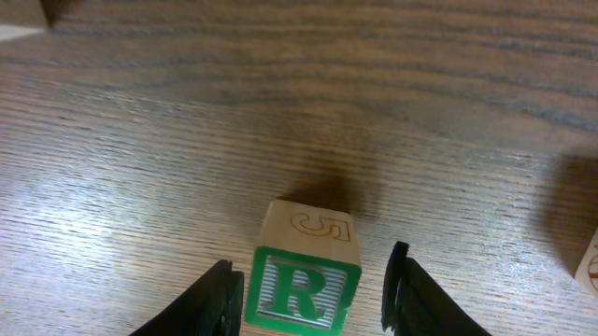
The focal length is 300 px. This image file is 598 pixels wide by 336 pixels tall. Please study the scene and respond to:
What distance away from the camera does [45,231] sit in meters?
0.13

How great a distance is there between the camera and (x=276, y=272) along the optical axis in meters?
0.09

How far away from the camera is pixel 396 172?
10.5 cm

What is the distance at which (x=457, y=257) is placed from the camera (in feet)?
0.37

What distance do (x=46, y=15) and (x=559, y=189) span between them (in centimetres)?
17.9

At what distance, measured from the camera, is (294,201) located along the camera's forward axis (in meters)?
0.11

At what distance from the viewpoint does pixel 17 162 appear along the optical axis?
116 mm

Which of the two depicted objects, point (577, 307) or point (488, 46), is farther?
point (577, 307)

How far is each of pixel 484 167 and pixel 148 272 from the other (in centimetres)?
13.7

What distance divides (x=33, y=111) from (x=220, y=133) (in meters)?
0.07

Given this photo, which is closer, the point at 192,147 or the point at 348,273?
the point at 348,273

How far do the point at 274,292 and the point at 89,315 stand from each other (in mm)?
109

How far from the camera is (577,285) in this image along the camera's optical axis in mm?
114

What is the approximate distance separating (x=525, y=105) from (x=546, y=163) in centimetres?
2.2

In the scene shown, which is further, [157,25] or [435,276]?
[435,276]

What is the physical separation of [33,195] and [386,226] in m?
0.14

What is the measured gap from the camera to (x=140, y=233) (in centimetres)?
12.2

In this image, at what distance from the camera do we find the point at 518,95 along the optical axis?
0.306 feet

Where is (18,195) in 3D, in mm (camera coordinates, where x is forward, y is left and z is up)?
(121, 112, -11)

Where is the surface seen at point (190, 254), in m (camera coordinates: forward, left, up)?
(0.124, 0.043, -0.036)

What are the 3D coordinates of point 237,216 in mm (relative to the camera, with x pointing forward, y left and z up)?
(116, 22, -19)
